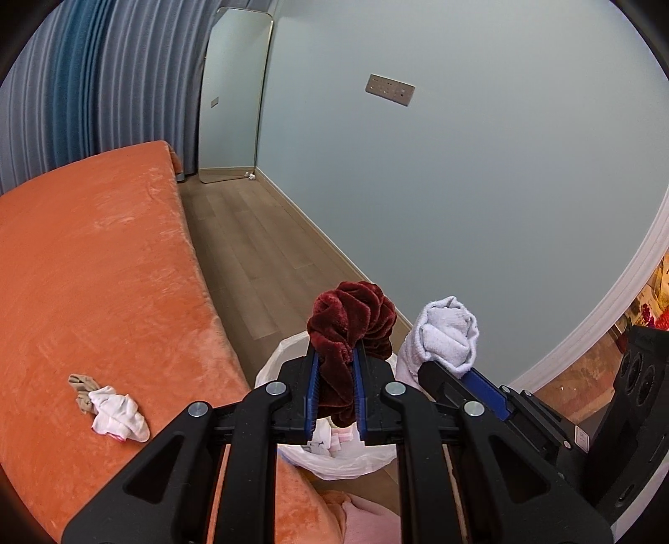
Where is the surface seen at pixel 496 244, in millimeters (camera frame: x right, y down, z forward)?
(542, -94, 740)

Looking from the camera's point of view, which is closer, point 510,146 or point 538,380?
point 510,146

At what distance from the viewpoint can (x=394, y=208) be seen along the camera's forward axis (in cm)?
104.1

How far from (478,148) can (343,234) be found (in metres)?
0.813

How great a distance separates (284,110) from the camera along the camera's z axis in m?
1.460

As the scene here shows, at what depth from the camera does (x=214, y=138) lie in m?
1.637

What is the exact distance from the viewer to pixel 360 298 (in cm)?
11.7

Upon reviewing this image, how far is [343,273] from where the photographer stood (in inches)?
53.87

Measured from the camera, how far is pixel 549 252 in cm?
59.5

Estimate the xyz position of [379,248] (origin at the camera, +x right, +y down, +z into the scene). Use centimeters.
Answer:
(20.4, -10.7, 116.9)

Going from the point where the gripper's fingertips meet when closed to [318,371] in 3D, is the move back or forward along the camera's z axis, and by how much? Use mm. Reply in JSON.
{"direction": "back", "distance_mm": 36}

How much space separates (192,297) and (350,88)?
1138mm

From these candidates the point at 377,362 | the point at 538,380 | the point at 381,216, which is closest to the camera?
the point at 377,362

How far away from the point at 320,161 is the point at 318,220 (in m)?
0.348

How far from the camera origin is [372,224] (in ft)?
3.824

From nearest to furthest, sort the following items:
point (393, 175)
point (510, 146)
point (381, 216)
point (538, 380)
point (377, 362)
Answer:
point (377, 362), point (510, 146), point (538, 380), point (393, 175), point (381, 216)

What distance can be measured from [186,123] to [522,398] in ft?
6.924

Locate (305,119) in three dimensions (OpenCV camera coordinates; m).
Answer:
(-0.174, -0.899, 1.321)

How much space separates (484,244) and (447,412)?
0.867 meters

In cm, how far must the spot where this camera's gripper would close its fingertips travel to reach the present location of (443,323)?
6.6

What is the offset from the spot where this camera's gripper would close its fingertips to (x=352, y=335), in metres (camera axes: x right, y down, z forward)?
(0.007, -0.009, -0.026)

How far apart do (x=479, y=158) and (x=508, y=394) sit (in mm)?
821

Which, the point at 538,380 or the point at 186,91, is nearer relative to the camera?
the point at 538,380

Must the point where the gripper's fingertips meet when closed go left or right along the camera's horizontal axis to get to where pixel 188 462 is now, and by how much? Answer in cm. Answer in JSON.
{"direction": "left", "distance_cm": 3.5}

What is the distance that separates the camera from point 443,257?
925 mm

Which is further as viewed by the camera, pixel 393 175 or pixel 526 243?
pixel 393 175

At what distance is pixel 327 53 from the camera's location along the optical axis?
40.35 inches
